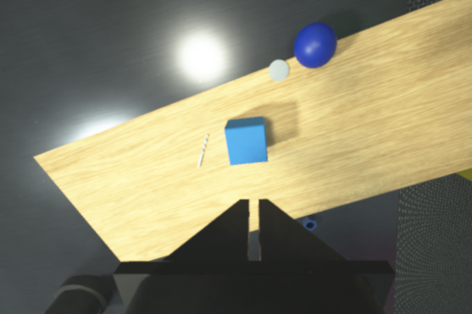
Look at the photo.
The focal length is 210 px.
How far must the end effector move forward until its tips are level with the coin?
0.162 metres
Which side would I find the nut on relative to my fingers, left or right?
right
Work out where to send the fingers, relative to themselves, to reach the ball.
0.058 metres to the right; 0.092 metres up; 0.122 metres forward
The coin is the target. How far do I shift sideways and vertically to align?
0.029 metres to the right; 0.069 metres up
